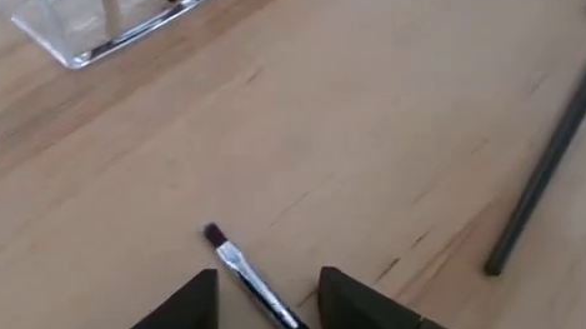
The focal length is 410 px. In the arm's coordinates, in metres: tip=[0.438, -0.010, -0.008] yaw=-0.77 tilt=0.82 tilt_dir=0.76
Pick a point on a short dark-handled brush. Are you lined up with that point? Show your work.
Short dark-handled brush: at (260, 292)
Spot straight below the gripper: (271, 290)
Offset right in the picture ≈ -0.004 m
Offset up in the picture ≈ -0.002 m
Picture right, in the arm's axes = (cos(yaw), sin(yaw)) = (cos(-0.77), sin(-0.77)) = (0.718, -0.696)
Picture up, in the arm's axes = (-sin(yaw), cos(yaw)) = (0.696, 0.718)
Move = offset right × picture right + offset up × picture up = -0.004 × (0.718, -0.696) + (-0.002) × (0.696, 0.718) = (-0.004, 0.001) m
Target = tip + move = (0.438, -0.010) + (-0.004, 0.001) = (0.434, -0.009) m
Length of the move = √((-0.004)² + 0.001²) = 0.004 m
Lined up (within 0.02 m)? 0.004 < 0.02, so yes
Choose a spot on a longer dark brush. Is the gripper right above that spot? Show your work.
Longer dark brush: at (554, 149)
Spot straight below the gripper: (271, 290)
Offset right in the picture ≈ 0.085 m
Offset up in the picture ≈ 0.039 m
Picture right, in the arm's axes = (cos(yaw), sin(yaw)) = (cos(-0.77), sin(-0.77)) = (0.718, -0.696)
Picture up, in the arm's axes = (-sin(yaw), cos(yaw)) = (0.696, 0.718)
Move = offset right × picture right + offset up × picture up = 0.085 × (0.718, -0.696) + 0.039 × (0.696, 0.718) = (0.088, -0.031) m
Target = tip + move = (0.438, -0.010) + (0.088, -0.031) = (0.526, -0.041) m
Length of the move = √(0.088² + (-0.031)²) = 0.093 m
Lined up (within 0.02 m)? 0.093 ≥ 0.02, so no
